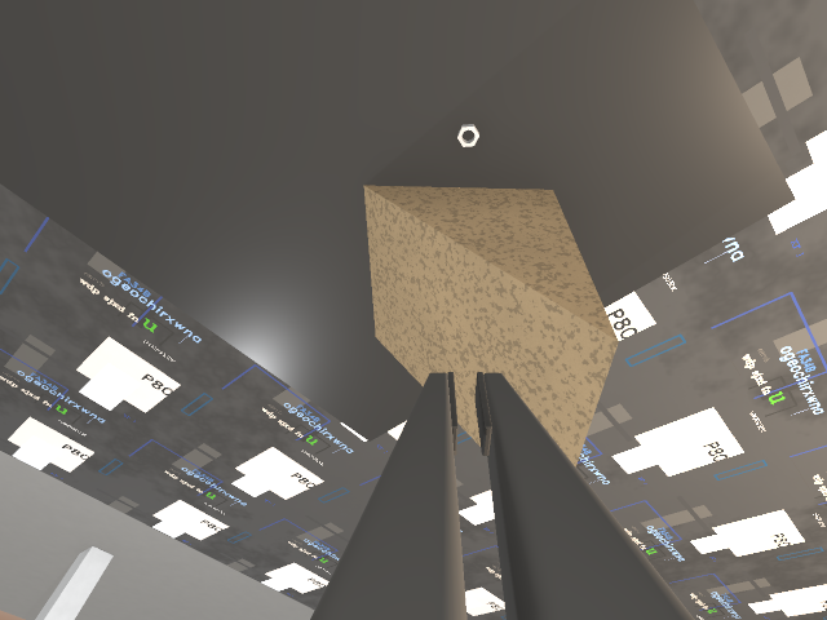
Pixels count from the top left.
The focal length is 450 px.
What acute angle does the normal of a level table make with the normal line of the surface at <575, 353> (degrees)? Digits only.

51

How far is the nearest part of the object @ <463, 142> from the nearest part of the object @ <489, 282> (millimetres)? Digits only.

23

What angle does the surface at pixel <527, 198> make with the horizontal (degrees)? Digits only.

90

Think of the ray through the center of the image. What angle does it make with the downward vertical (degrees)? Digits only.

37

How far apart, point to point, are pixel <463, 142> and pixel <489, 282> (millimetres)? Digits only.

85

